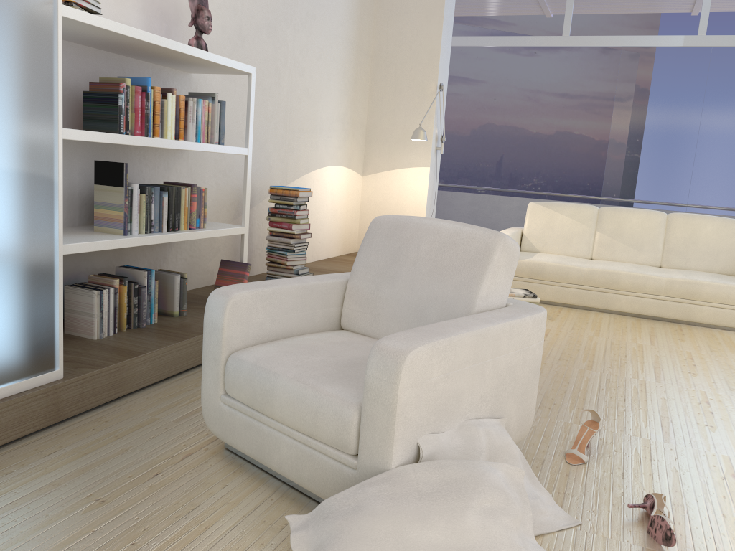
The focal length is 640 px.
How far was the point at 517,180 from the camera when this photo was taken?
45.0 feet

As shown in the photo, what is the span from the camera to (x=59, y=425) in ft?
7.77

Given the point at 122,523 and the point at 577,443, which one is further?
the point at 577,443

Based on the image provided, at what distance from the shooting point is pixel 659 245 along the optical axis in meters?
5.58

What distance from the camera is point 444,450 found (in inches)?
72.4

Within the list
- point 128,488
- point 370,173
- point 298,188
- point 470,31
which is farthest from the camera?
point 470,31

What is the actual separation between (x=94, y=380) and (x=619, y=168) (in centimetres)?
716

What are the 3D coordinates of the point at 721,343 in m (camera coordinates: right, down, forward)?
(2.52, 0.48, 4.52)

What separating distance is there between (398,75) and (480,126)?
7.35 m

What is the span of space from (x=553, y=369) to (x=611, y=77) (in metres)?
12.3

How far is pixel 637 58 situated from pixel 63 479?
7896 millimetres

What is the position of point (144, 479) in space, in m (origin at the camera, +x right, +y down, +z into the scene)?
(-0.71, 0.65, 2.03)

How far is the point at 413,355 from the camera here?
5.58ft

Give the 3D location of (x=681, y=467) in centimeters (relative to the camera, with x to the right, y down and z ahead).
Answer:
(120, 73, 242)

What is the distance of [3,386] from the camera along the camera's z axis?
2.17 metres

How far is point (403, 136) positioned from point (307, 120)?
52.6 inches

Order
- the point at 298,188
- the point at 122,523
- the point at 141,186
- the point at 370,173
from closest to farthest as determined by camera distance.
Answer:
the point at 122,523 → the point at 141,186 → the point at 298,188 → the point at 370,173

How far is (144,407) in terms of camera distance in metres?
2.60

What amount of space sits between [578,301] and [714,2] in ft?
18.1

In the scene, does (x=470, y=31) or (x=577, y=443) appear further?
(x=470, y=31)

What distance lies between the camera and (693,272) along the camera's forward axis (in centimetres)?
528

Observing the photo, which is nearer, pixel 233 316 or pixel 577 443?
pixel 233 316

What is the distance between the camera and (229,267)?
3.83m
